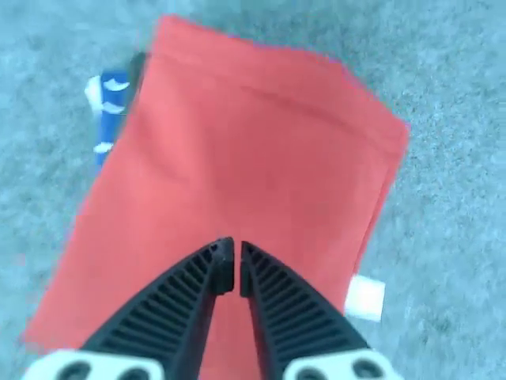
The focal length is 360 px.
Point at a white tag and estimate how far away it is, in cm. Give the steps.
Position in the image: (366, 292)
Opposite edges: (361, 317), (370, 279)
Span in pixels = sqrt((370 - 361)^2 + (317 - 279)^2) = 39 px
Real span ≈ 3.1 cm
Distance = focal length * real span / span in pixels = 360 * 3.1 / 39 = 28.6 cm
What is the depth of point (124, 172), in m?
0.21
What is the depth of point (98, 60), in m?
0.26
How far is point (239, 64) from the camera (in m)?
0.24
